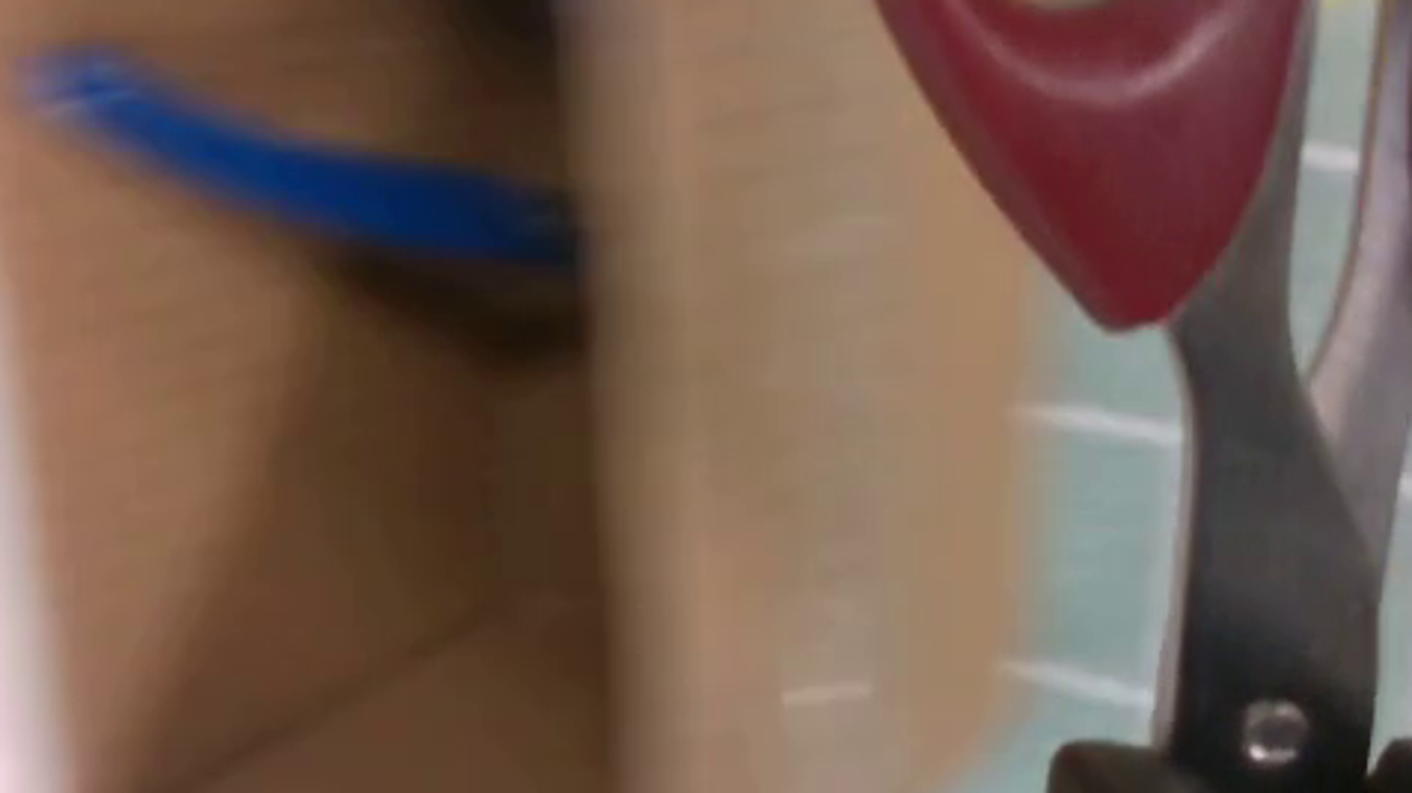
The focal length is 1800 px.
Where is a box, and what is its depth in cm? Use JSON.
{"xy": [515, 640], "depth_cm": 33.7}
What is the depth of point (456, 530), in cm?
32.9
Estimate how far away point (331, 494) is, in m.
0.30
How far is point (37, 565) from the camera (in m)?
0.25
